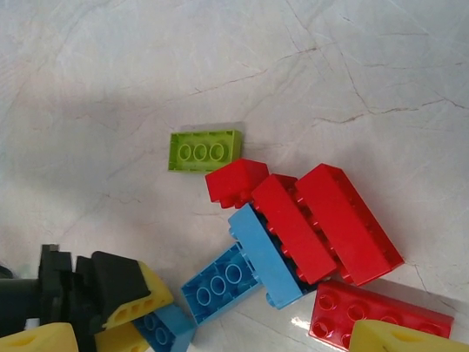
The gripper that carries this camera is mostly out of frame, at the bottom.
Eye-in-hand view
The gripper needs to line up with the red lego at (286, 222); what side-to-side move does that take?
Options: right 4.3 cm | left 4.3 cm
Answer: right 4.3 cm
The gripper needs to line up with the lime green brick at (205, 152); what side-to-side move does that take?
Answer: left 0.3 cm
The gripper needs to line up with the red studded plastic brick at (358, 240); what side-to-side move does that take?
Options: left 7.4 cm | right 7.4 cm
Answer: right 7.4 cm
